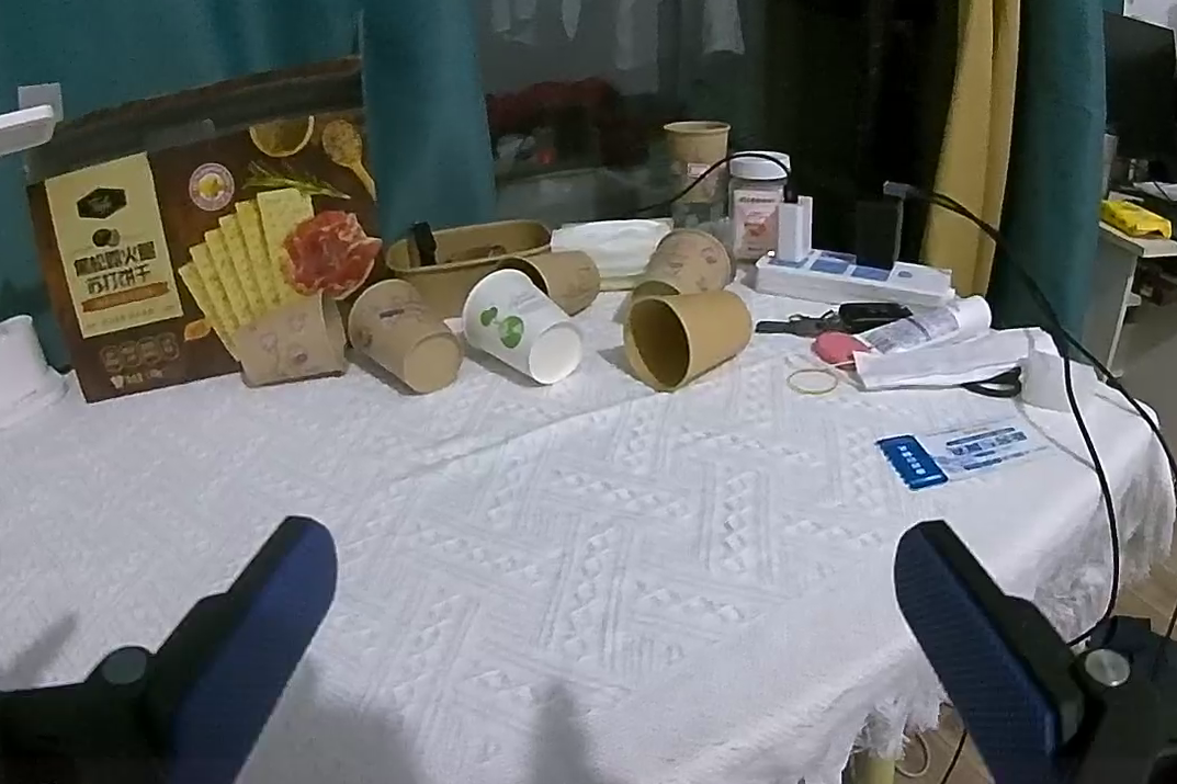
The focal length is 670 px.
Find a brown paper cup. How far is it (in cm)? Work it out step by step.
Location: (677, 337)
Opposite edges: (625, 347), (752, 334)
Apparent size = sqrt((752 - 625)^2 + (347 - 334)^2) = 128 px
Actual size ≈ 9.9 cm
Distance = focal length * actual size / apparent size = 670 * 9.9 / 128 = 51.8 cm
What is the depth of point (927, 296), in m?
0.57
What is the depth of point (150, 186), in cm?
46.8
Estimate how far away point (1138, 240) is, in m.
0.85
